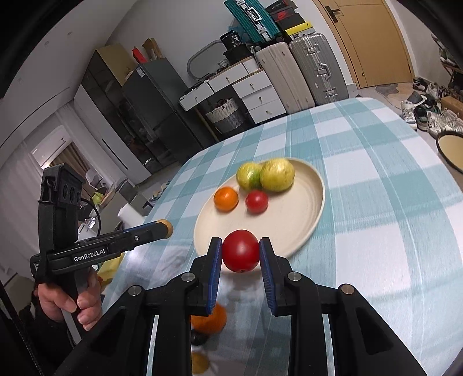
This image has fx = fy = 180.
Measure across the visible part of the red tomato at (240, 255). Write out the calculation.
True span: about 3.1 cm
Edge pixels: (240, 229), (240, 272)
Span in pixels = 272 - 229 = 43 px
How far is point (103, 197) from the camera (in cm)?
116.5
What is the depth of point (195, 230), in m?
0.26
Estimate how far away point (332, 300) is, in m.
0.06
